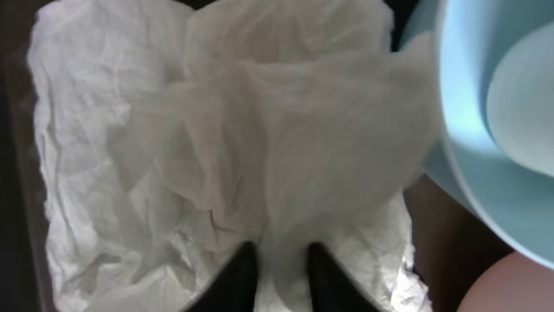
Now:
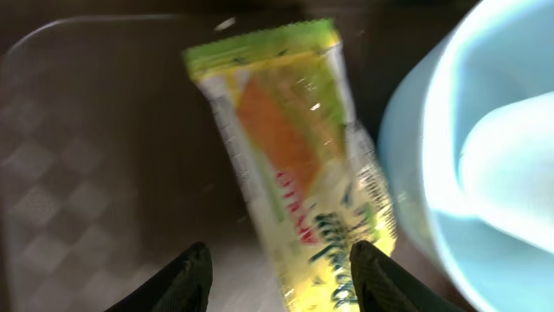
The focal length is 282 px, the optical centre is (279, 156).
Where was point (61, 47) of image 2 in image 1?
out of view
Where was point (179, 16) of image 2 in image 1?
out of view
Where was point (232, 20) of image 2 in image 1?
out of view
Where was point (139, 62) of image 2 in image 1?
out of view
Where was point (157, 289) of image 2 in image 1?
on the gripper
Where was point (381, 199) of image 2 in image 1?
moved
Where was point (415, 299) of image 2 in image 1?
on the gripper
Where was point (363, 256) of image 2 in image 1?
on the gripper
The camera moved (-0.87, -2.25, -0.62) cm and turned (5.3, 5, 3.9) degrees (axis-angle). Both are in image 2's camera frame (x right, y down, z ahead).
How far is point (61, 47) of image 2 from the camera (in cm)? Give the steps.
Match in image 1: out of view, so can't triangulate
Estimated depth: about 10.7 cm
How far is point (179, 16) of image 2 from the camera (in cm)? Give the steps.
Match in image 1: out of view, so can't triangulate
Estimated depth: about 11.5 cm
